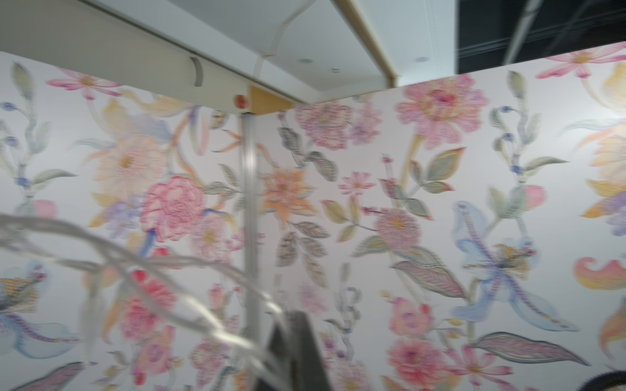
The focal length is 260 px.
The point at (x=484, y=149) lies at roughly 549 mm from the camera.
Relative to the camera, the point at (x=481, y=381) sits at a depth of 579 mm.
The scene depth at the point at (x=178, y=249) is 621 mm.
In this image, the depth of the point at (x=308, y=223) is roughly 746 mm.
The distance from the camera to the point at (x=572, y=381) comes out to 516 mm.
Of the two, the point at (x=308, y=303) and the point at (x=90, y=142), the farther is the point at (x=308, y=303).
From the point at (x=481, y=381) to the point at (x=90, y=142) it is 897 mm.
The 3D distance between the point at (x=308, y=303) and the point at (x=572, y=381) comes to 536 mm.
